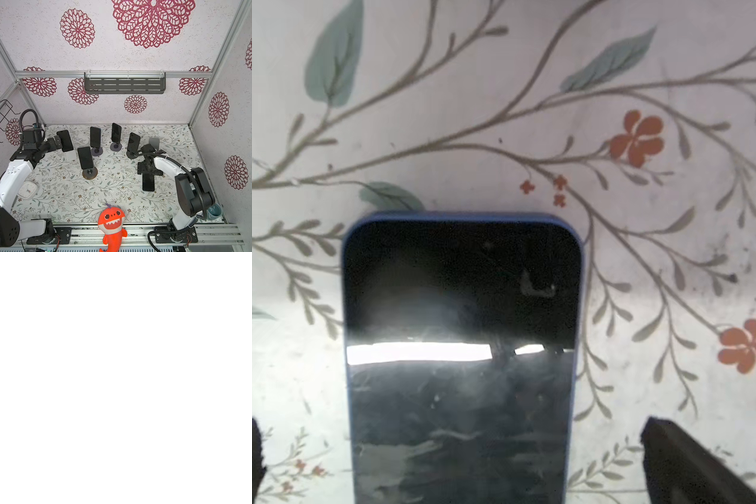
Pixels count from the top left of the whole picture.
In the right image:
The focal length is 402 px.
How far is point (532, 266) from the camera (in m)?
0.12
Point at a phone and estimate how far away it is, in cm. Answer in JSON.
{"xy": [461, 392], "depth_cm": 12.8}
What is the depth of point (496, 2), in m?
0.11
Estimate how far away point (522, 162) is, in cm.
12.2
